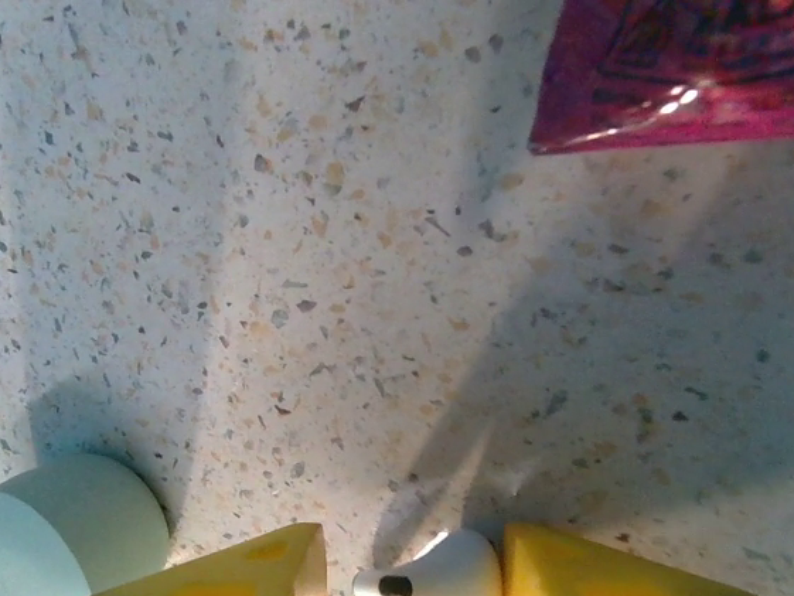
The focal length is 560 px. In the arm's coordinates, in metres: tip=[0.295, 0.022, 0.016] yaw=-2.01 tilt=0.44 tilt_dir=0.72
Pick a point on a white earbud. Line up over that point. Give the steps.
White earbud: at (445, 595)
Spot straight below the gripper: (412, 551)
Offset right in the picture: about 0.009 m
Offset up in the picture: about -0.001 m
Picture right, in the arm's axes = (cos(yaw), sin(yaw)) = (cos(-2.01), sin(-2.01)) = (-0.425, -0.905)
Picture up, in the arm's axes = (-sin(yaw), cos(yaw)) = (0.905, -0.425)
Move = offset right * picture right + offset up * picture up = 0.009 * (-0.425, -0.905) + (-0.001) * (0.905, -0.425) = (-0.005, -0.008) m
Goal = tip + move = (0.295, 0.022) + (-0.005, -0.008) = (0.290, 0.014) m
Length of the move = sqrt((-0.005)^2 + (-0.008)^2) = 0.009 m
Lined up already (within 0.02 m)? 0.009 < 0.02, so yes
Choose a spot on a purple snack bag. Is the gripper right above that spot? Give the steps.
Purple snack bag: at (699, 71)
Spot straight below the gripper: (412, 551)
Offset right in the picture: about 0.034 m
Offset up in the picture: about 0.068 m
Picture right, in the arm's axes = (cos(yaw), sin(yaw)) = (cos(-2.01), sin(-2.01)) = (-0.425, -0.905)
Picture up, in the arm's axes = (-sin(yaw), cos(yaw)) = (0.905, -0.425)
Move = offset right * picture right + offset up * picture up = 0.034 * (-0.425, -0.905) + 0.068 * (0.905, -0.425) = (0.047, -0.060) m
Goal = tip + move = (0.295, 0.022) + (0.047, -0.060) = (0.342, -0.038) m
Length of the move = sqrt(0.047^2 + (-0.060)^2) = 0.076 m
Lined up (within 0.02 m)? 0.076 >= 0.02, so no
